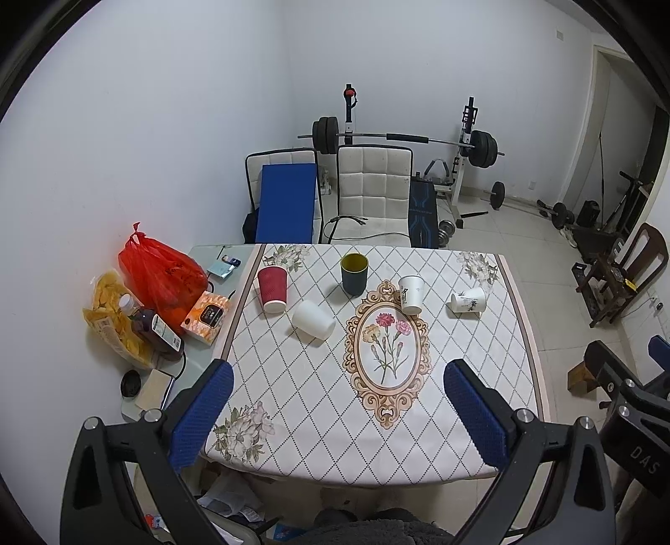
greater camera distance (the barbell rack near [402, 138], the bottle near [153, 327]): The barbell rack.
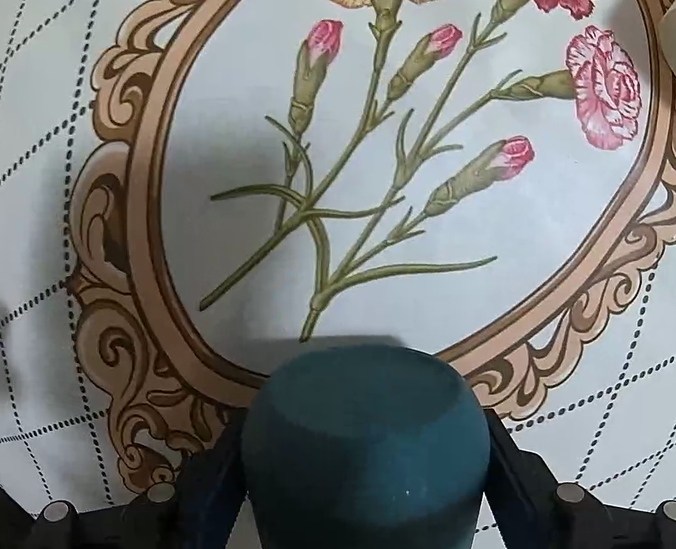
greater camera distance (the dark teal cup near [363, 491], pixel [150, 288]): Pixel [150, 288].
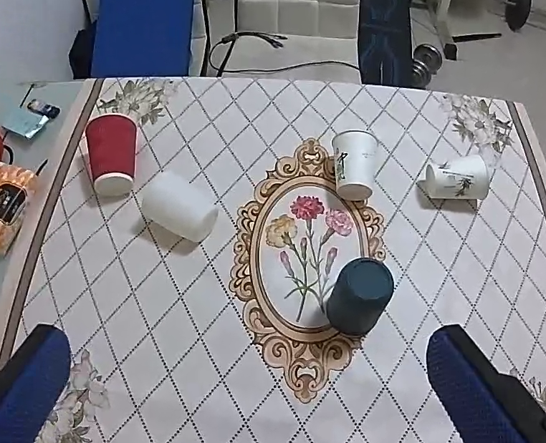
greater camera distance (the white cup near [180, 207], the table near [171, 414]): The white cup.
